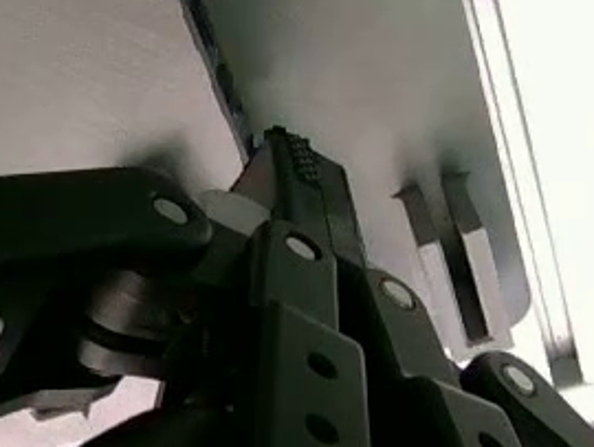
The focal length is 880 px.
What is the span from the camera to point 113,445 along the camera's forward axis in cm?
8.1

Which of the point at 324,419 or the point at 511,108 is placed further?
the point at 511,108

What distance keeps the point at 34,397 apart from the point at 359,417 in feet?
0.138

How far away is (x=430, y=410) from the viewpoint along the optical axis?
0.334 ft

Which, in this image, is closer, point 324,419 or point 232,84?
point 324,419

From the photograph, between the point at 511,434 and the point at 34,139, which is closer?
the point at 511,434

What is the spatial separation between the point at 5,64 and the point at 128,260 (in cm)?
10.4

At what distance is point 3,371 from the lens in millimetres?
103

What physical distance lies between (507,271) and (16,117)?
127mm

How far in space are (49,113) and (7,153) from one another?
1.5cm

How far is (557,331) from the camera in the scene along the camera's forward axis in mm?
244

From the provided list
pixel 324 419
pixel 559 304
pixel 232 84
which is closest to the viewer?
pixel 324 419

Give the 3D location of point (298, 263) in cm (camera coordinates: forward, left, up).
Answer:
(12.2, 0.0, -0.6)

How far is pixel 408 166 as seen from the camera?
0.209 metres

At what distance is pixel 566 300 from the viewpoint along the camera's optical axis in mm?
237

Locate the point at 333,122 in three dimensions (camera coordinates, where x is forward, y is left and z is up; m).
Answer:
(0.203, -0.008, 0.023)

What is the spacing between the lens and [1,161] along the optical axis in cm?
20.4

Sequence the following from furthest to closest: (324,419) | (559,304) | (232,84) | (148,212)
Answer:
1. (559,304)
2. (232,84)
3. (148,212)
4. (324,419)

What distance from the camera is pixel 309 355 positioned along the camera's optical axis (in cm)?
9.7

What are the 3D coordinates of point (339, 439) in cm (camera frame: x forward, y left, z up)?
(8.6, -0.4, -2.1)

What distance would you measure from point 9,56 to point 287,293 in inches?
4.38

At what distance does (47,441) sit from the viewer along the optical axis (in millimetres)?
257

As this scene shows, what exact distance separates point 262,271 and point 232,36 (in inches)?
3.62
